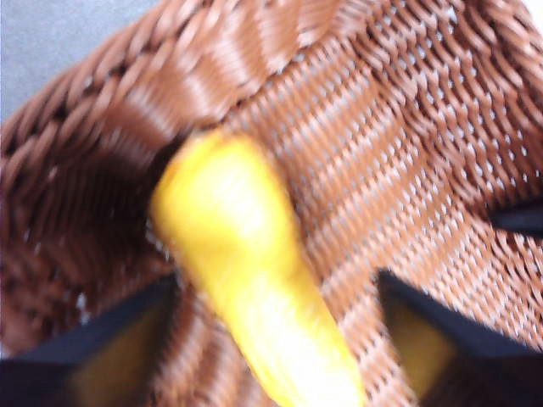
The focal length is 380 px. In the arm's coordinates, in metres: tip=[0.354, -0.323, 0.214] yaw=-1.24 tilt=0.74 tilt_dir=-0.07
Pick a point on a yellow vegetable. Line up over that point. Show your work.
Yellow vegetable: pixel (245, 280)
Spot straight below the gripper: (226, 299)
Error right in the picture ≈ 0.009 m
Error up in the picture ≈ 0.010 m
Picture right, in the arm's axes = (cos(yaw), sin(yaw)) = (cos(-1.24), sin(-1.24)) = (0.325, -0.946)
Picture up, in the arm's axes = (-sin(yaw), cos(yaw)) = (0.946, 0.325)
Move = error right × picture right + error up × picture up = 0.009 × (0.325, -0.946) + 0.010 × (0.946, 0.325) = (0.012, -0.005) m
Goal = tip + move = (0.354, -0.323) + (0.012, -0.005) = (0.366, -0.328) m
Length of the move = √(0.012² + (-0.005)²) = 0.013 m
Lined up to begin with (within 0.02 m)? 0.013 < 0.02, so yes
